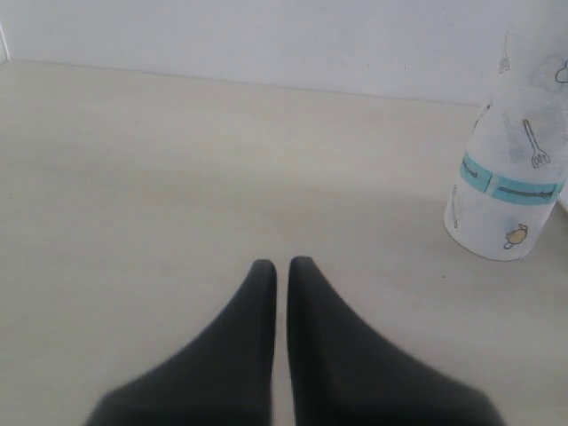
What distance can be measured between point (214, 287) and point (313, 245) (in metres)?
0.097

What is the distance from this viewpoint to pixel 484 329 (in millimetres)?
325

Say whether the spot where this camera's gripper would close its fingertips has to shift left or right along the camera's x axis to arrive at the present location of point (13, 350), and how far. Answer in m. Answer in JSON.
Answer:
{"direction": "left", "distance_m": 0.175}

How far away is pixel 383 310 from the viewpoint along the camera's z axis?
33.3 cm

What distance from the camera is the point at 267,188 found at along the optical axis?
452 millimetres

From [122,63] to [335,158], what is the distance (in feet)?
1.247

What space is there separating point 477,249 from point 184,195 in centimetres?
27.7

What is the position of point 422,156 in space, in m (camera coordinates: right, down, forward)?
(0.169, -0.044, 0.530)

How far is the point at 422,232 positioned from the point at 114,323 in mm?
275

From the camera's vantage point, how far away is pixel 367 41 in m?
0.620

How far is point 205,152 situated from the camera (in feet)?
1.648

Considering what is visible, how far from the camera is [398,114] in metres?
0.623

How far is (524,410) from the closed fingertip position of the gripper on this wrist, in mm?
241

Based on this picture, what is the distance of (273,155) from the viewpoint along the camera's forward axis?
0.508 m

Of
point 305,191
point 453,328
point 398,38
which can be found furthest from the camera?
point 398,38

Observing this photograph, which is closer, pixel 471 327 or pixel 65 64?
pixel 471 327

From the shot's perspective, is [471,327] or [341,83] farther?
[341,83]

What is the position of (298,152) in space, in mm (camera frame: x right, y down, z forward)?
(19, -49, 517)

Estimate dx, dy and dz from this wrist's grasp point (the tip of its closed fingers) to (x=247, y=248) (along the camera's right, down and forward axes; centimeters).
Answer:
(-3.2, 1.6, 25.8)

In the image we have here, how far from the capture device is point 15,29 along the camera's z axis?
0.659 metres

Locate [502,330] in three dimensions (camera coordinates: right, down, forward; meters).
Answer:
(0.163, 0.102, 0.326)

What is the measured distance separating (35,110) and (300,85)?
1.187 feet

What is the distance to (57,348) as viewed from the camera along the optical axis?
28.9 centimetres

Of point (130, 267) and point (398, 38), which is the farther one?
point (398, 38)

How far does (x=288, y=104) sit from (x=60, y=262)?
1.246 ft

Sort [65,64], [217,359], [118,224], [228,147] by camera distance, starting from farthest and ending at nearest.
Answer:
[65,64] > [228,147] > [118,224] > [217,359]

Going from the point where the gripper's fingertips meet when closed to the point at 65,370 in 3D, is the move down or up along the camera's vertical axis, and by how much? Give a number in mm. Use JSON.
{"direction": "down", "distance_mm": 79}
